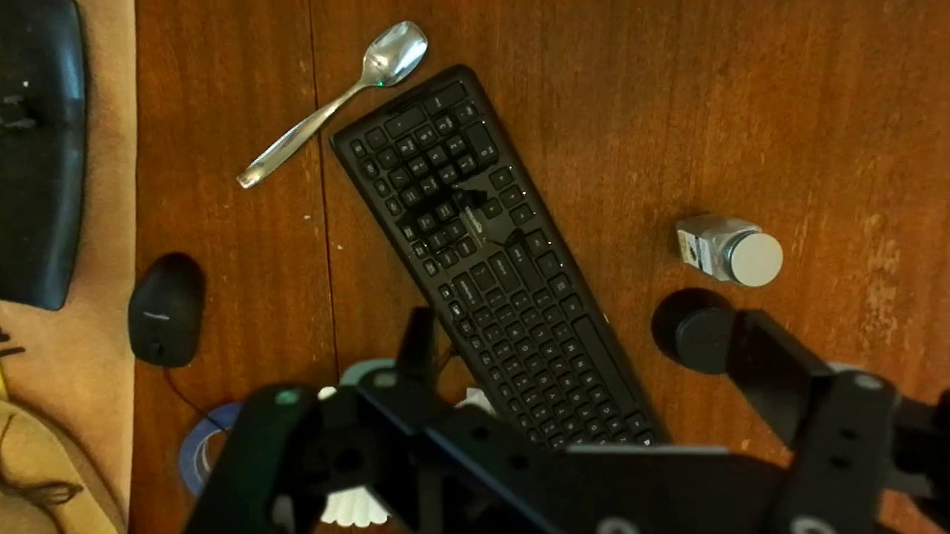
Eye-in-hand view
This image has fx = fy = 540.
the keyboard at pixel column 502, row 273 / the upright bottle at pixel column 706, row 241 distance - 18 centimeters.
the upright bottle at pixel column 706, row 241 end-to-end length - 9 centimeters.
